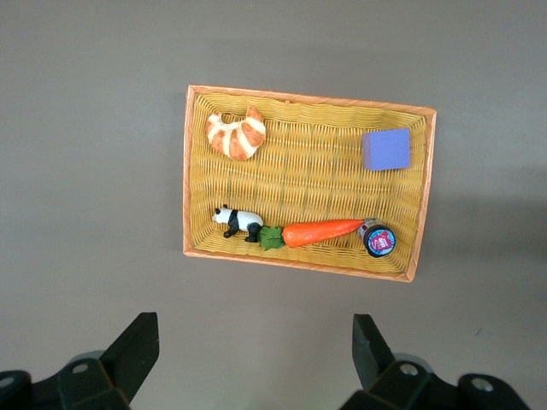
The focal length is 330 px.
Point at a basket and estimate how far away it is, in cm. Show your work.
Location: (306, 175)
Opposite edges: (184, 168), (427, 195)
Size in the image = sqrt((427 - 184)^2 + (195 - 168)^2) = 244 px
Real size ≈ 40.0 cm
Depth = focal length * real size / size in the image = 330 * 40.0 / 244 = 54.1 cm
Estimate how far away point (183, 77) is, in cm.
59.2
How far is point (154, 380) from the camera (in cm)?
68.6
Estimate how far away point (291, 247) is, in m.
0.596
